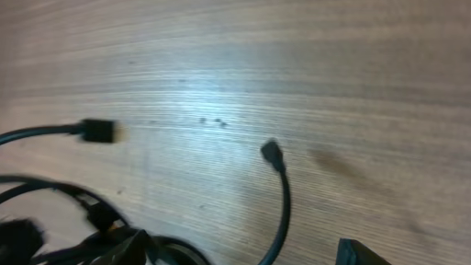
In the approach direction, what's the distance between the fingertips and the black plug at pixel x=271, y=150?
A. 7.3 inches
B. 3.4 inches
C. 1.6 inches
A.

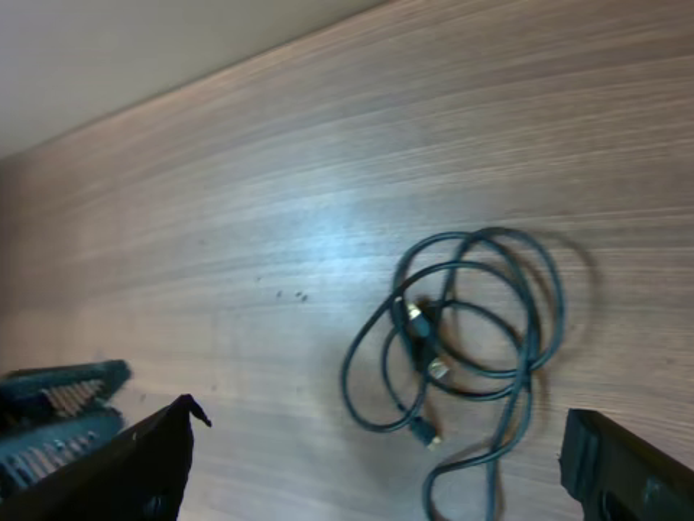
In the approach direction, what's the distance between the fingertips and the small plug at pixel x=422, y=429?
A. 19.0 inches
B. 40.9 inches
C. 8.9 inches
C.

